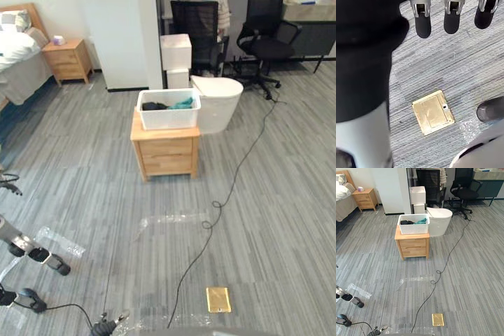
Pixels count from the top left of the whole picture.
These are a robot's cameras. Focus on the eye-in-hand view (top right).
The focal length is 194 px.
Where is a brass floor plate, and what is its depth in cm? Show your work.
Position in the image: (434, 113)
Edge pixels: (425, 96), (439, 129)
Apparent size = √((439 − 425)² + (129 − 96)²) = 36 px
True size ≈ 11.5 cm
Depth = focal length × true size / apparent size = 194 × 11.5 / 36 = 62.0 cm
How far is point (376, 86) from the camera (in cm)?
6.2
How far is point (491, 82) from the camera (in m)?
0.605
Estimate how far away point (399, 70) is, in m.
0.663
